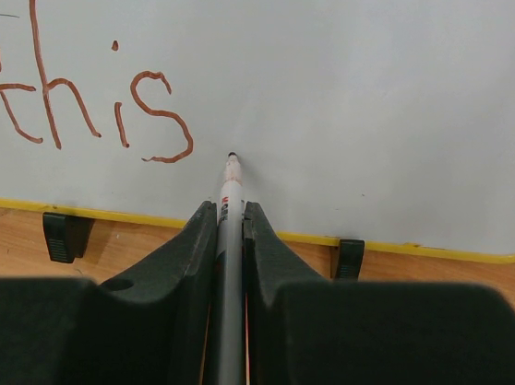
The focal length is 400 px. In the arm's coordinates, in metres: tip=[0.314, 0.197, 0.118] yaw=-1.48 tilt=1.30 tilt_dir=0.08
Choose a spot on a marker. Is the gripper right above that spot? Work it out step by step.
Marker: at (226, 355)
Spot straight below the gripper: (236, 263)
Gap right in the picture ≈ 0.001 m
Gap up in the picture ≈ -0.048 m
Picture right, in the arm's axes = (cos(yaw), sin(yaw)) = (cos(-1.48), sin(-1.48)) = (0.091, -0.996)
Picture up, in the arm's axes = (-sin(yaw), cos(yaw)) = (0.996, 0.091)
Move = gap right × picture right + gap up × picture up = 0.001 × (0.091, -0.996) + (-0.048) × (0.996, 0.091) = (-0.048, -0.005) m
Goal = tip + move = (0.314, 0.197) + (-0.048, -0.005) = (0.266, 0.192) m
Distance to move = √((-0.048)² + (-0.005)²) = 0.048 m
Lined up (within 0.02 m)? 0.048 ≥ 0.02, so no
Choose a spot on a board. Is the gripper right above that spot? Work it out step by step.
Board: at (411, 75)
Spot straight below the gripper: (236, 263)
Gap right in the picture ≈ 0.076 m
Gap up in the picture ≈ 0.059 m
Picture right, in the arm's axes = (cos(yaw), sin(yaw)) = (cos(-1.48), sin(-1.48)) = (0.091, -0.996)
Picture up, in the arm's axes = (-sin(yaw), cos(yaw)) = (0.996, 0.091)
Move = gap right × picture right + gap up × picture up = 0.076 × (0.091, -0.996) + 0.059 × (0.996, 0.091) = (0.066, -0.070) m
Goal = tip + move = (0.314, 0.197) + (0.066, -0.070) = (0.380, 0.127) m
Distance to move = √(0.066² + (-0.070)²) = 0.096 m
Lined up (within 0.02 m)? 0.096 ≥ 0.02, so no
